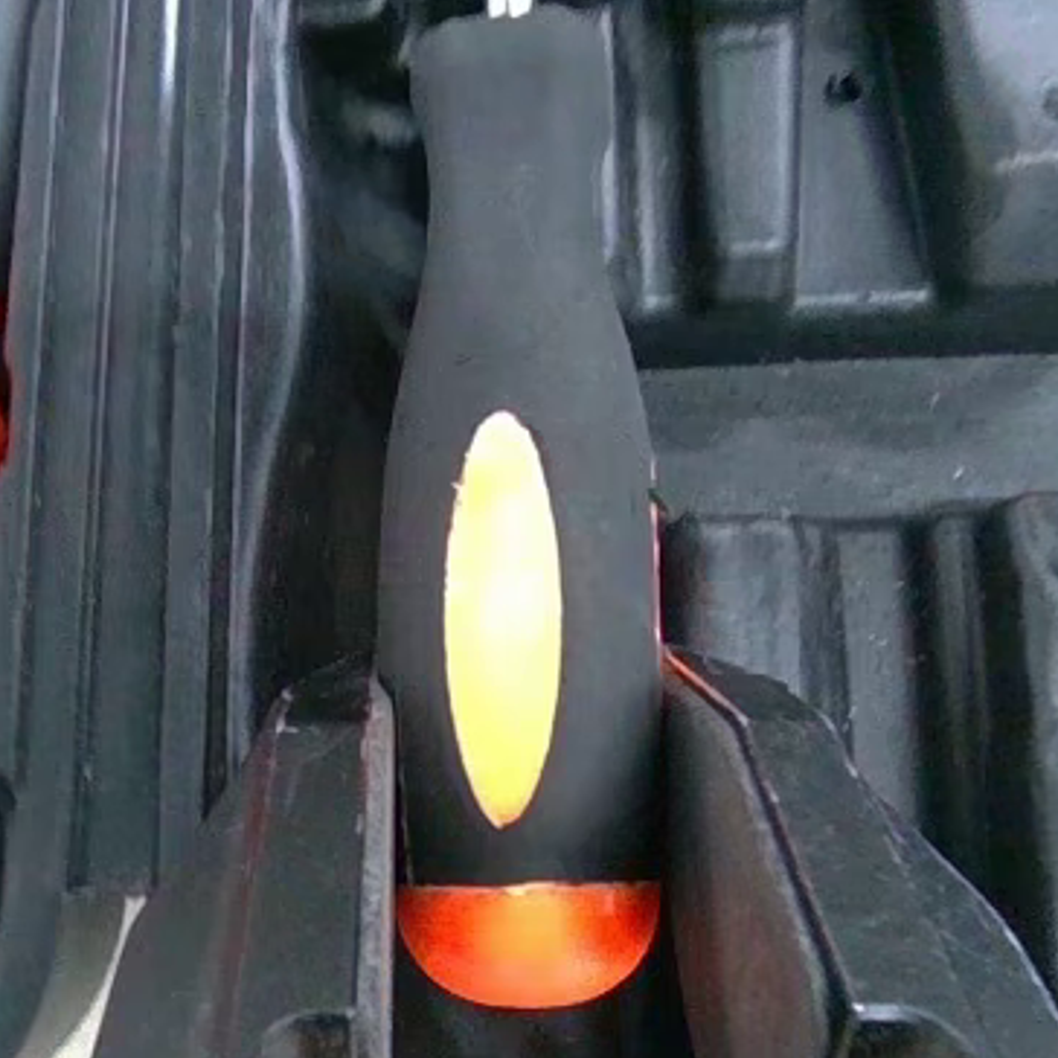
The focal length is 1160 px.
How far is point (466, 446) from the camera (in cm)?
8.8
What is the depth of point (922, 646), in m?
0.105
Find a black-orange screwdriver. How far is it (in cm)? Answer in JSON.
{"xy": [521, 629], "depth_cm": 8.3}
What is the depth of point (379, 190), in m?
0.112
